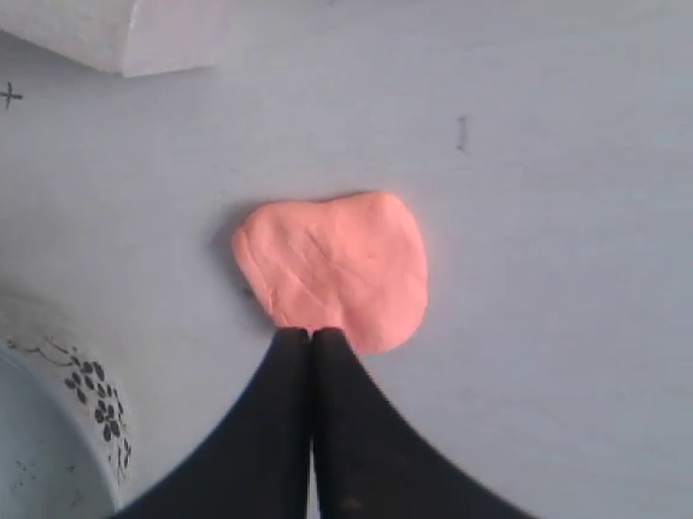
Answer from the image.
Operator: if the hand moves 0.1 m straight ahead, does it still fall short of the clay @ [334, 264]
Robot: Nope
